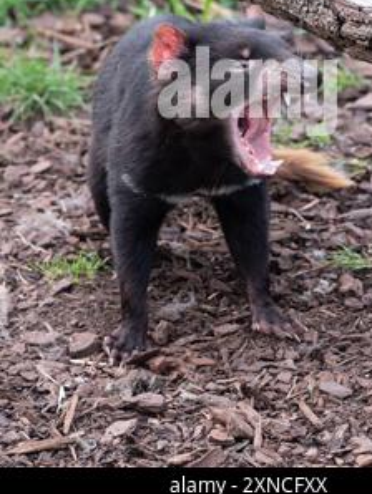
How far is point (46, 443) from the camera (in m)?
3.348
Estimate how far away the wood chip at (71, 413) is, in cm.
349.1
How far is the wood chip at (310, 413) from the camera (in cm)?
351.8
